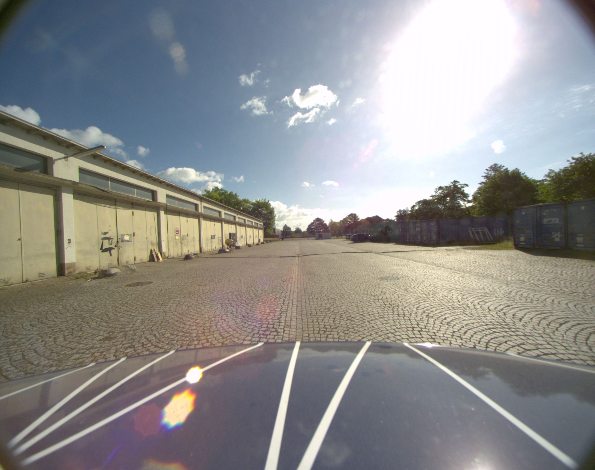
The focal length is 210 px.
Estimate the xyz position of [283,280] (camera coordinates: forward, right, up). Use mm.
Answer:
(7937, -576, -1622)

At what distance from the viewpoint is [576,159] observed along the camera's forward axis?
81.4 feet

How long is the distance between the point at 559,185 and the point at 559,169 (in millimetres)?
3605

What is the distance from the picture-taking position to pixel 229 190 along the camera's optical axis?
6854 centimetres

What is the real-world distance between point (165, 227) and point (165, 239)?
0.85 meters

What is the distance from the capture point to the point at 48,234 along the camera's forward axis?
8.17 meters

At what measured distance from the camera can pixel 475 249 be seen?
14.9m

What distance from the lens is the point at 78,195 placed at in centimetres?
933

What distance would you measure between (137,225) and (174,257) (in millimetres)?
4205

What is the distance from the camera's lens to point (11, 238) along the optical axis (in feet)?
23.3

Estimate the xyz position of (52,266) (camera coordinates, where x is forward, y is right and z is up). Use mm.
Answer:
(8270, -9729, -1143)

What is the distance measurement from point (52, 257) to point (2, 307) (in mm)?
4002

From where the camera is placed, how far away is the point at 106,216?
10.7 metres

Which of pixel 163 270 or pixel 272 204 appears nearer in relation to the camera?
pixel 163 270

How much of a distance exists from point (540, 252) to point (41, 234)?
77.9ft

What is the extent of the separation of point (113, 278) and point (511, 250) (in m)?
21.2

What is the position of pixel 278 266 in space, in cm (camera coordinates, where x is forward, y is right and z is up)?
(1138, -109, -160)

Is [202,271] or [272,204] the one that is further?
[272,204]

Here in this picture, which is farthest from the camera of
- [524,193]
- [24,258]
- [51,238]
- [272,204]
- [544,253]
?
[272,204]

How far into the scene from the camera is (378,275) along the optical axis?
26.1 feet

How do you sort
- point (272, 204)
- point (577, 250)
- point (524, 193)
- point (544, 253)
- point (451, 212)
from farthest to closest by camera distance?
point (272, 204)
point (451, 212)
point (524, 193)
point (544, 253)
point (577, 250)

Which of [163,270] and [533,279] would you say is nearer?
[533,279]

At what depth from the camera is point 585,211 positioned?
392 inches
